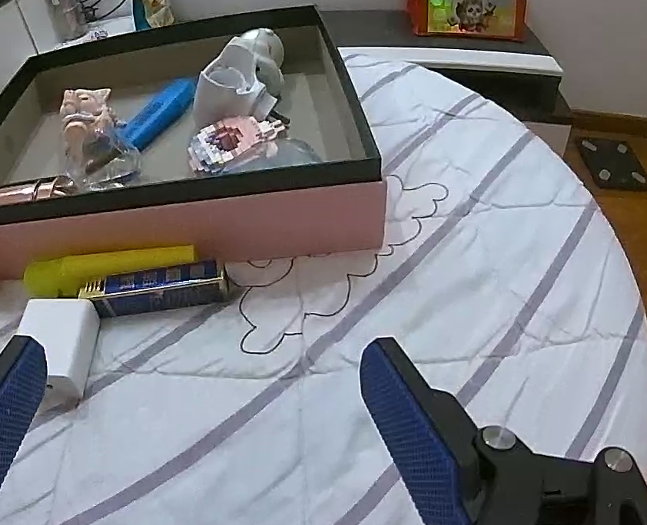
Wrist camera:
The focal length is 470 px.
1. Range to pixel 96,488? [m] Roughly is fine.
It's roughly 0.17 m from the lens.
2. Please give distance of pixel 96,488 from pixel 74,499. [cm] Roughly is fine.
1 cm
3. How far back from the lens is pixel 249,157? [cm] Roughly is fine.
Approximately 28 cm.
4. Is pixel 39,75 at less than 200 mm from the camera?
No.
